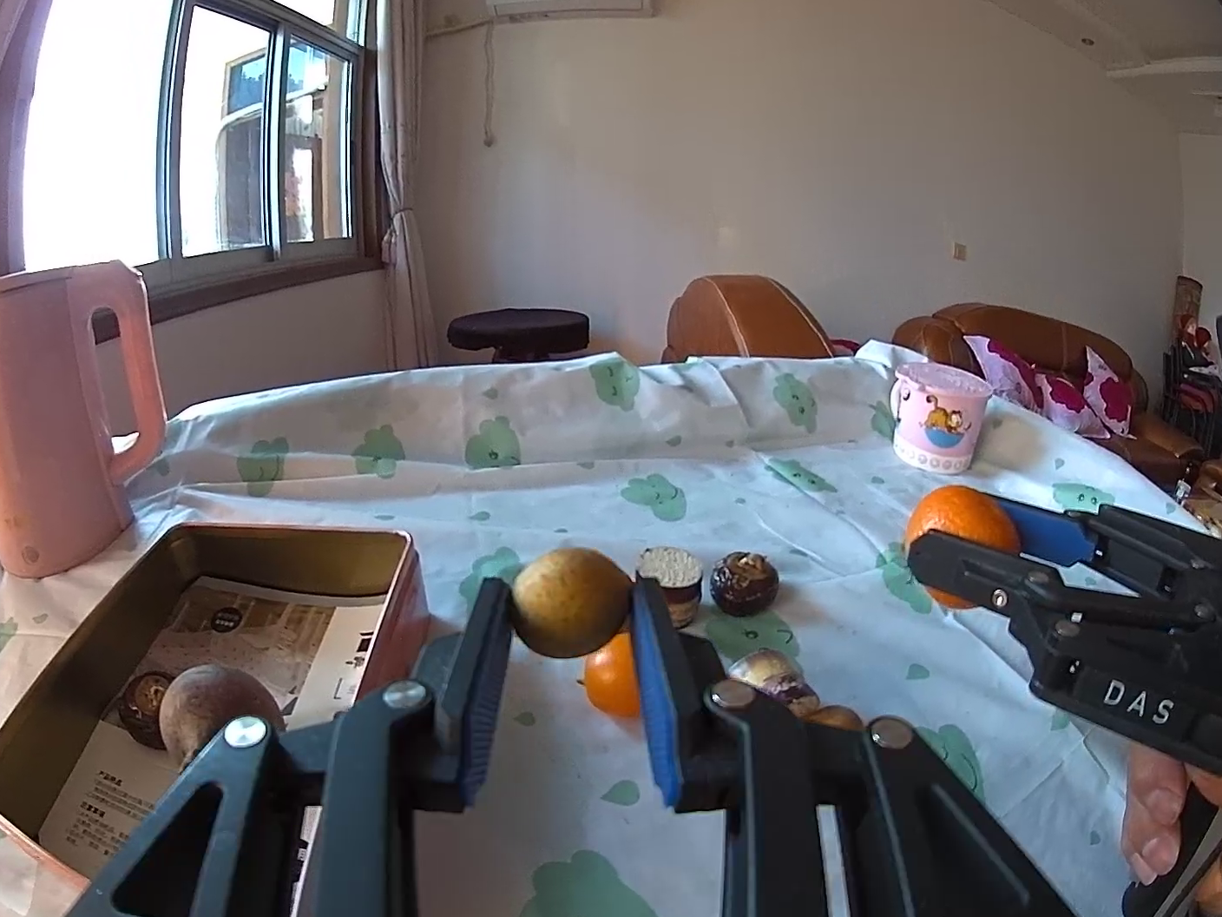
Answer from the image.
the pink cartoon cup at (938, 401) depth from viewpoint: 38 centimetres
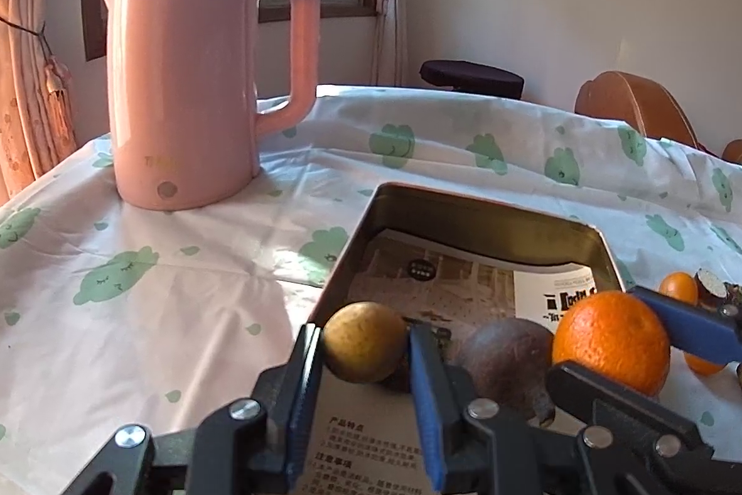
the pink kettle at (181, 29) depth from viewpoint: 23 centimetres
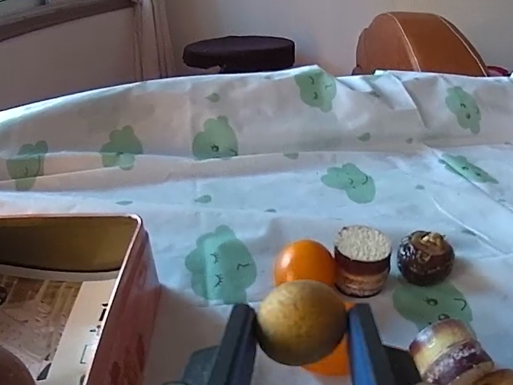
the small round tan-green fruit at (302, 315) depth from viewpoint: 11 centimetres
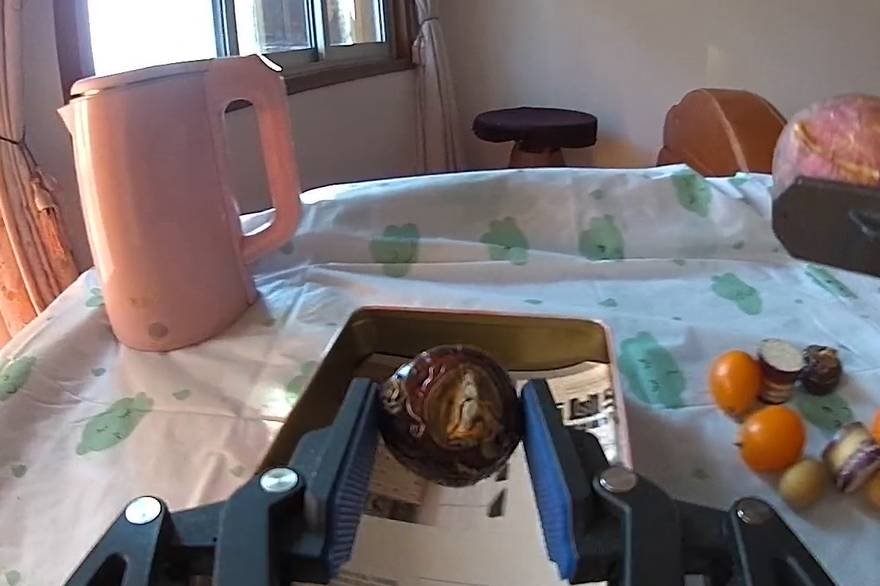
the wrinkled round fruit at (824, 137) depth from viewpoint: 7 centimetres
